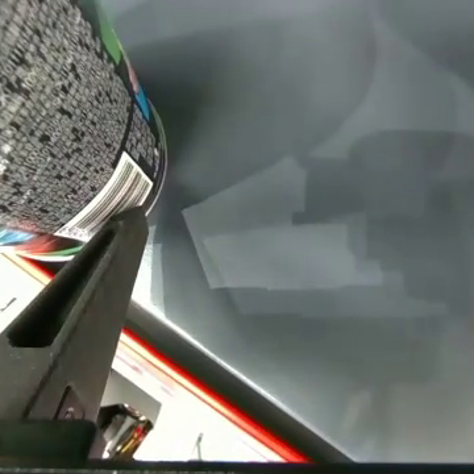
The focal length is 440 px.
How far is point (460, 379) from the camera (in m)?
0.16
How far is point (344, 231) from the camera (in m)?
0.16
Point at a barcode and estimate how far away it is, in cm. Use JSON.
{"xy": [125, 191], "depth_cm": 11.9}
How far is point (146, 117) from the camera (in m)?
0.13
